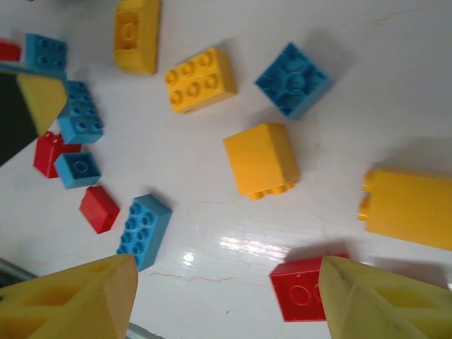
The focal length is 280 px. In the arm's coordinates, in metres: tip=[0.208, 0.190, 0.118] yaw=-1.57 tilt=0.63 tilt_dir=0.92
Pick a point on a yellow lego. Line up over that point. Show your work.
Yellow lego: at (263, 160)
Where the gripper would land: (307, 206)
Offset right in the picture ≈ -0.019 m
Offset up in the picture ≈ 0.032 m
Picture right, in the arm's axes = (cos(yaw), sin(yaw)) = (cos(-1.57), sin(-1.57)) = (0.001, -1.000)
Picture up, in the arm's axes = (-sin(yaw), cos(yaw)) = (1.000, 0.001)
Move = offset right × picture right + offset up × picture up = -0.019 × (0.001, -1.000) + 0.032 × (1.000, 0.001) = (0.032, 0.019) m
Goal = tip + move = (0.208, 0.190) + (0.032, 0.019) = (0.240, 0.209) m
Distance to move = √(0.032² + 0.019²) = 0.037 m
Lined up before the move (within 0.02 m)? 0.037 ≥ 0.02, so no
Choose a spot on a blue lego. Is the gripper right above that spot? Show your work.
Blue lego: at (292, 81)
Where the gripper would land: (307, 206)
Offset right in the picture ≈ -0.008 m
Offset up in the picture ≈ 0.080 m
Picture right, in the arm's axes = (cos(yaw), sin(yaw)) = (cos(-1.57), sin(-1.57)) = (0.001, -1.000)
Picture up, in the arm's axes = (-sin(yaw), cos(yaw)) = (1.000, 0.001)
Move = offset right × picture right + offset up × picture up = -0.008 × (0.001, -1.000) + 0.080 × (1.000, 0.001) = (0.080, 0.008) m
Goal = tip + move = (0.208, 0.190) + (0.080, 0.008) = (0.288, 0.198) m
Distance to move = √(0.080² + 0.008²) = 0.080 m
Lined up (within 0.02 m)? 0.080 ≥ 0.02, so no
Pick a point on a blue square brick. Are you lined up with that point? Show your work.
Blue square brick: at (78, 169)
Where the gripper would land: (307, 206)
Offset right in the picture ≈ -0.223 m
Offset up in the picture ≈ 0.014 m
Picture right, in the arm's axes = (cos(yaw), sin(yaw)) = (cos(-1.57), sin(-1.57)) = (0.001, -1.000)
Picture up, in the arm's axes = (-sin(yaw), cos(yaw)) = (1.000, 0.001)
Move = offset right × picture right + offset up × picture up = -0.223 × (0.001, -1.000) + 0.014 × (1.000, 0.001) = (0.014, 0.223) m
Goal = tip + move = (0.208, 0.190) + (0.014, 0.223) = (0.222, 0.413) m
Distance to move = √(0.014² + 0.223²) = 0.223 m
Lined up (within 0.02 m)? 0.223 ≥ 0.02, so no
